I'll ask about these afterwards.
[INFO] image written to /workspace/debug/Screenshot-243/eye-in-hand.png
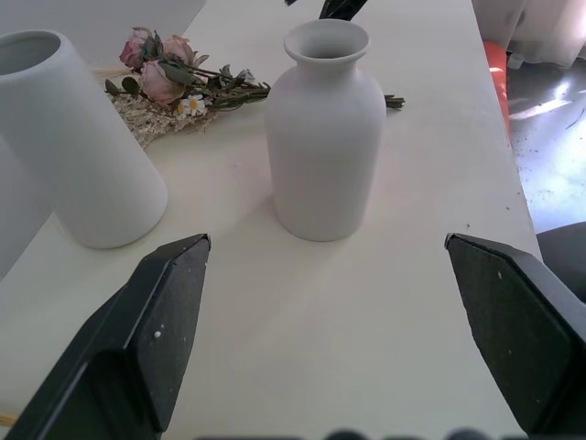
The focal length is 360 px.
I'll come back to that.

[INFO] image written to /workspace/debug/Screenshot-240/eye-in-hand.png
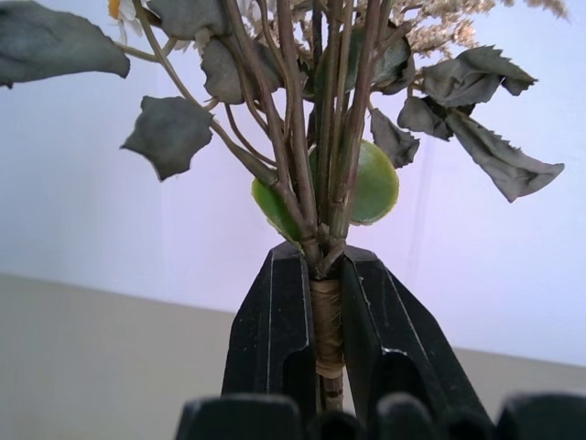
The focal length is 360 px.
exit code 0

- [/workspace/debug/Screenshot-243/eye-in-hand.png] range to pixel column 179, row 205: 30.2cm
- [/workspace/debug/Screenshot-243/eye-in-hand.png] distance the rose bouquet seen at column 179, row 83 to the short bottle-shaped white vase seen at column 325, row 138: 18.7cm
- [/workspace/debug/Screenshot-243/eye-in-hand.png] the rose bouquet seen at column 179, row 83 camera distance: 32.1cm
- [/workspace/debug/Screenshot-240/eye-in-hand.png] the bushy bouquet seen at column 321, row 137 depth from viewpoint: 9.1cm
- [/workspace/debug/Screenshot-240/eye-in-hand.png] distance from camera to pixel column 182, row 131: 8.8cm
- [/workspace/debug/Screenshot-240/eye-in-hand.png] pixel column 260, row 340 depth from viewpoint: 6.2cm
